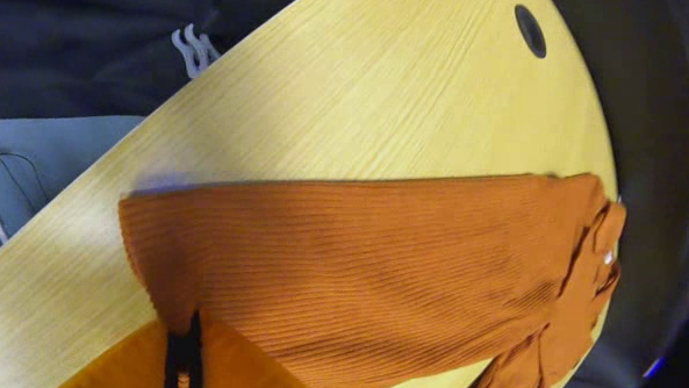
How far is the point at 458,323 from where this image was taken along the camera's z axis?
23.0 centimetres

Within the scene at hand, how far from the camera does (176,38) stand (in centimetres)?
58.3

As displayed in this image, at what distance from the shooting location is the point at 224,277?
0.137m

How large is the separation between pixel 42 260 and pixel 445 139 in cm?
20.8

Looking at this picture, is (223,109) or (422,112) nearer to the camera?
(223,109)

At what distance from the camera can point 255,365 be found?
0.103 meters

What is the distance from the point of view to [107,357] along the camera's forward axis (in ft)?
0.292

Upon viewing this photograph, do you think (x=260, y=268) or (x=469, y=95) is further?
(x=469, y=95)

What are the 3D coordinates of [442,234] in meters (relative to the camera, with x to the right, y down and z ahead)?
(0.058, 0.026, 0.209)

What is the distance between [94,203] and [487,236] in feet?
0.747

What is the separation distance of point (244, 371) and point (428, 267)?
0.131 meters

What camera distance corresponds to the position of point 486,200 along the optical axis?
234 millimetres

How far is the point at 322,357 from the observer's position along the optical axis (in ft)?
0.537

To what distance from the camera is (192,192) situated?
5.04 inches

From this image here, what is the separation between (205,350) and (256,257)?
0.160ft

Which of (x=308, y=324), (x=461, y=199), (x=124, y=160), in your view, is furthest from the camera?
(x=461, y=199)

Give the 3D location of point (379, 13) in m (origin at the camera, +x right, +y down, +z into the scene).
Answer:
(0.027, -0.104, 0.177)

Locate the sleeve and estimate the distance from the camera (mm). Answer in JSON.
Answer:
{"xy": [185, 289], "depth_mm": 127}
